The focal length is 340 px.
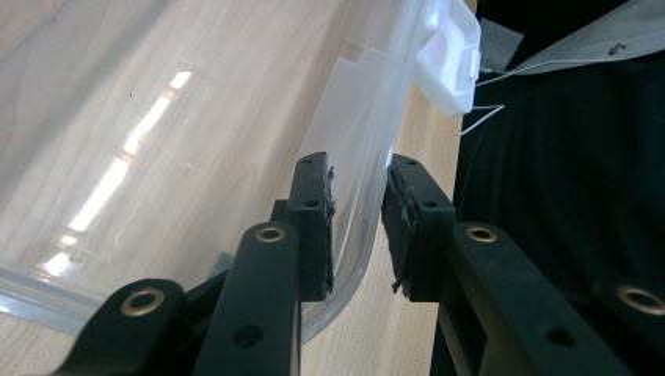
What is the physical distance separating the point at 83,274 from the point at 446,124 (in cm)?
23.4

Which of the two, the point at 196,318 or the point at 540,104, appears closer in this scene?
the point at 196,318

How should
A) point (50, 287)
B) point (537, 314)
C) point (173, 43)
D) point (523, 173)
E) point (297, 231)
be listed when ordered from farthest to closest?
point (523, 173) > point (173, 43) > point (50, 287) > point (297, 231) > point (537, 314)

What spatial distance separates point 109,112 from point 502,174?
0.261m

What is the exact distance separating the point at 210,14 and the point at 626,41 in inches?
12.23

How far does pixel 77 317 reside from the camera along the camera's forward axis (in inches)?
5.20

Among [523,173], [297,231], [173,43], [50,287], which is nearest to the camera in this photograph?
[297,231]

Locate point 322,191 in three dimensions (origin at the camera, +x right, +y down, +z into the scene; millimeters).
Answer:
(-3, 1, 91)

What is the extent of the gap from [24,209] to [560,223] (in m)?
0.293

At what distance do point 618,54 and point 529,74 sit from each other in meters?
0.063

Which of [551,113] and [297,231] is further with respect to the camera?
[551,113]

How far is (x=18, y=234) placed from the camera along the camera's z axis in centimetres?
14.9

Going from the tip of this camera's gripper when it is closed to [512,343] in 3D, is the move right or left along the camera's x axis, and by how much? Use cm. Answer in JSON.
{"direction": "right", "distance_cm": 1.7}

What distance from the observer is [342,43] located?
0.827 ft

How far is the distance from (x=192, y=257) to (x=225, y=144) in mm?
65

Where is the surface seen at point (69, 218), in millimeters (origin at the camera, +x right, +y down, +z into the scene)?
(-122, 14, 157)

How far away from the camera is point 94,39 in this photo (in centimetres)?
19.6

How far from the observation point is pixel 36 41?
186mm

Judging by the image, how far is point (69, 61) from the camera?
18.7cm

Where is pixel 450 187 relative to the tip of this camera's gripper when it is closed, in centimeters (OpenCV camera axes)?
(6.9, -0.8, 11.3)

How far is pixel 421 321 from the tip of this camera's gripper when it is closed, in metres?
0.104

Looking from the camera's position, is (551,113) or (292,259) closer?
(292,259)

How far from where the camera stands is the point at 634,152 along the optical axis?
206 millimetres

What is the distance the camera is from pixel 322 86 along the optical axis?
0.756 ft

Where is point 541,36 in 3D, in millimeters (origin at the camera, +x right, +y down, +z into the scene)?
(272, -197, 439)

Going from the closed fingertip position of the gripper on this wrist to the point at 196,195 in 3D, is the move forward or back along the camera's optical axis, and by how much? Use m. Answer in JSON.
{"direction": "forward", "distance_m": 0.064}

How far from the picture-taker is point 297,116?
0.706ft
